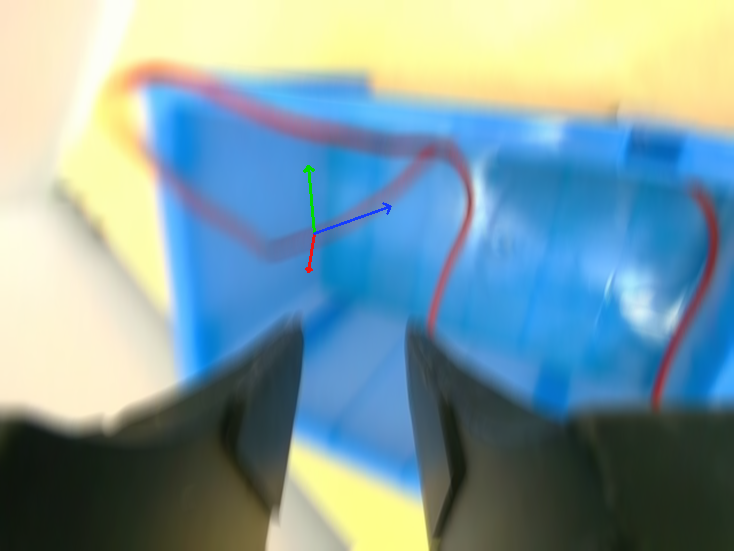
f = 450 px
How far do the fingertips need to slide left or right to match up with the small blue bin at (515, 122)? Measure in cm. 4.1 right
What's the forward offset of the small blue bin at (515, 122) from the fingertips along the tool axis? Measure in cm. 1.7
